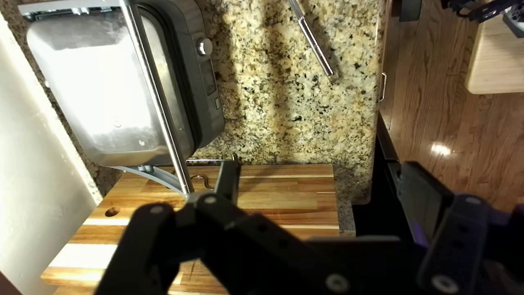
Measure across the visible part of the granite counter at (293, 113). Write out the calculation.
True span ≈ 32.7 cm
Edges: (223, 112), (376, 115)
Span in pixels = √((376 - 223)² + (115 - 112)²) = 153 px
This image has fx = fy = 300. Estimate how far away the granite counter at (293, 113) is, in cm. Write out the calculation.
Depth = focal length · true span / span in pixels = 300 · 32.7 / 153 = 64.1 cm
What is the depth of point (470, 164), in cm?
180.6
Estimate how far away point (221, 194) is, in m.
0.124
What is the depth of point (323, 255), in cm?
7.8
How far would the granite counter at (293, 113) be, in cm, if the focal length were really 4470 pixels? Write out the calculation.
Depth = focal length · true span / span in pixels = 4470 · 32.7 / 153 = 955.4 cm
